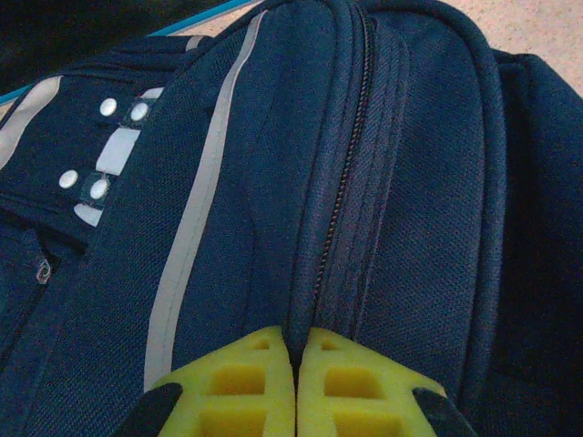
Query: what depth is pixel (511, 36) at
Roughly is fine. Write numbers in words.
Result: Forty-one centimetres
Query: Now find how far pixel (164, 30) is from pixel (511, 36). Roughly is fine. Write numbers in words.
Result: Forty centimetres
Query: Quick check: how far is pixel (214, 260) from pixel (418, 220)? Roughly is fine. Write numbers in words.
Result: Seven centimetres
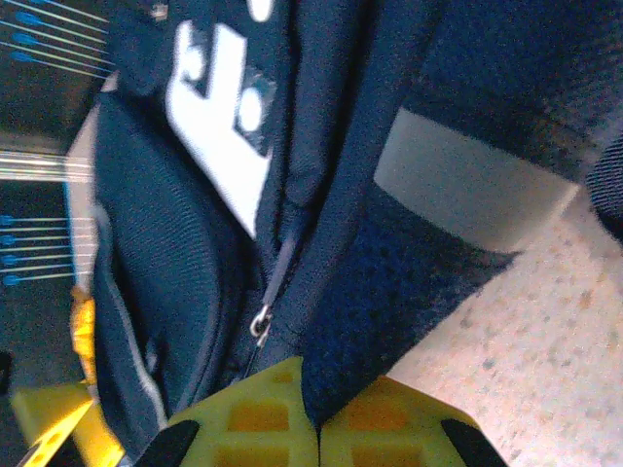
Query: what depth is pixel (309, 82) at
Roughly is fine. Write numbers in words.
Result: Eleven centimetres
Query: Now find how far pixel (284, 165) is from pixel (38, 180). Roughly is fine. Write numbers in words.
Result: Seventy-nine centimetres
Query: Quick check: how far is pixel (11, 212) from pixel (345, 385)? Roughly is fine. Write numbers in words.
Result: Eighty-four centimetres
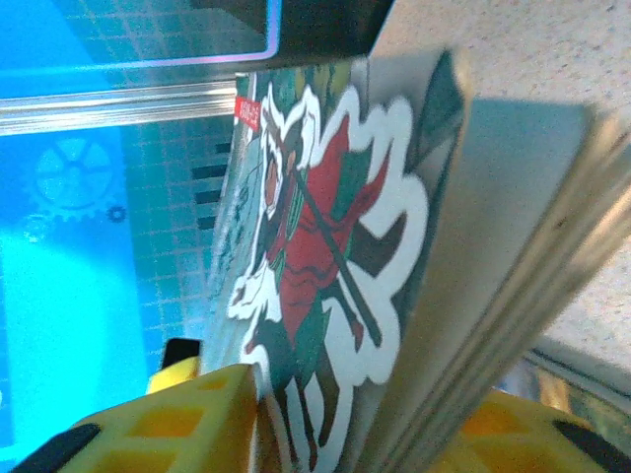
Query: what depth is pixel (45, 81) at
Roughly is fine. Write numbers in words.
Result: Fifty-six centimetres
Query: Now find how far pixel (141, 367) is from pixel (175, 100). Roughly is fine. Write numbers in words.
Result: Forty-three centimetres
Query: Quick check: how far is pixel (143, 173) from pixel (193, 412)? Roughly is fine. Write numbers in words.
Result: Sixty-four centimetres
